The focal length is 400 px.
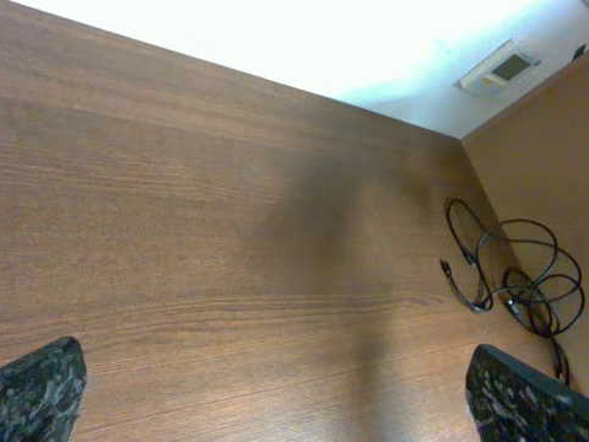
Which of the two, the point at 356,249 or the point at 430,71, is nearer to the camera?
the point at 356,249

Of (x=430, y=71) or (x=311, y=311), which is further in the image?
(x=430, y=71)

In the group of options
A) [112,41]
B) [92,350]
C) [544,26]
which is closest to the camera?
[92,350]

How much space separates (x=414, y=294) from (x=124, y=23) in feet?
1.941

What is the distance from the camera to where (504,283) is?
0.865m

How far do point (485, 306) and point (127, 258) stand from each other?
2.180 ft

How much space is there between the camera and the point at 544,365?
2.651 feet

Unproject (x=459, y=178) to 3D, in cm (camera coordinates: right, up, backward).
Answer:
(39.9, 10.3, -97.3)

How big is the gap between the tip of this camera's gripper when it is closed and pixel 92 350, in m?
0.323

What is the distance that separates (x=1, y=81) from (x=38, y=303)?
247 mm

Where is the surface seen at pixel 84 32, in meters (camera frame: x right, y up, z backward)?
(-0.273, 0.244, -0.505)

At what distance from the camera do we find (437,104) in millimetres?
905

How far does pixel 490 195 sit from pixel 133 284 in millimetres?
924

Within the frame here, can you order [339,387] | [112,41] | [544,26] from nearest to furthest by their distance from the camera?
[339,387] → [112,41] → [544,26]

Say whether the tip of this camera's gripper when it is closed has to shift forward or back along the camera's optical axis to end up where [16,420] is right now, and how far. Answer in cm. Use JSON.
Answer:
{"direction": "back", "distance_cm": 2.5}

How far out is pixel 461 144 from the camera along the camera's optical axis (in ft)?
3.569

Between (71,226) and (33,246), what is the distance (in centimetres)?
3.9

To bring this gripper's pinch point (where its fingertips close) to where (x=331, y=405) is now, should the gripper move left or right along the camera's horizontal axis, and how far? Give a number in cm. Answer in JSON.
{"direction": "right", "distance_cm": 4.8}

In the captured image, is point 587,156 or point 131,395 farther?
point 587,156

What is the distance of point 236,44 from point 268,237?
0.309 m

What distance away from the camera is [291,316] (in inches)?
19.55

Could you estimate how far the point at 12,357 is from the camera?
0.315m

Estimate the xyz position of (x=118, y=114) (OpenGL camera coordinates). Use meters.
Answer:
(-0.215, 0.130, -0.480)

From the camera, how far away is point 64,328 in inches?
13.63

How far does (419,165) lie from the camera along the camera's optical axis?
2.879ft

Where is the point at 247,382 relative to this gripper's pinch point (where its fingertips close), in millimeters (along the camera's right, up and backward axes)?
(-47, -139, -329)

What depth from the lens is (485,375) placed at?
0.293 ft
